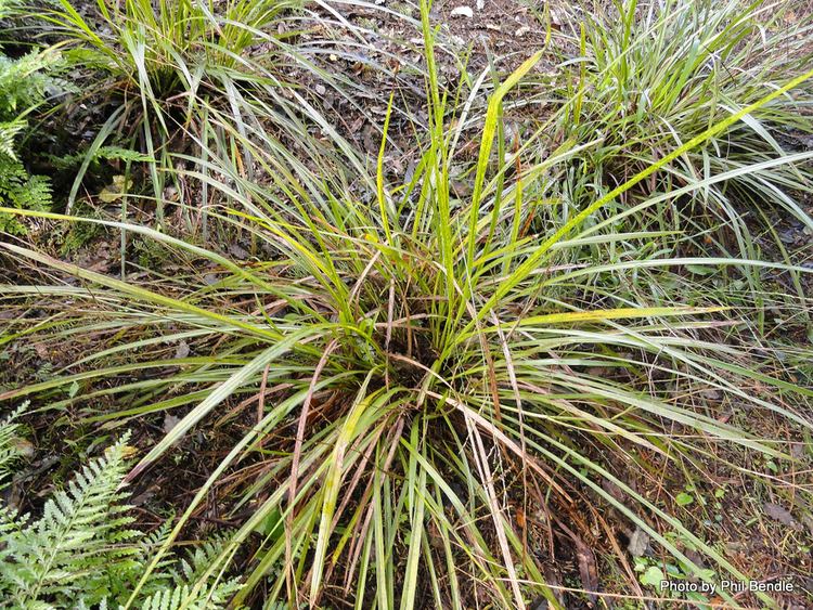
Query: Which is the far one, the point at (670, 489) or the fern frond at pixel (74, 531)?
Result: point at (670, 489)
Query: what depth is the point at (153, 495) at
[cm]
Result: 116.9
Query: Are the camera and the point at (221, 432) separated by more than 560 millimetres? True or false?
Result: True
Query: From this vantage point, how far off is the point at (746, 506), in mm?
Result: 1338
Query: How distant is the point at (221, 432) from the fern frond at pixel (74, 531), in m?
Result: 0.350
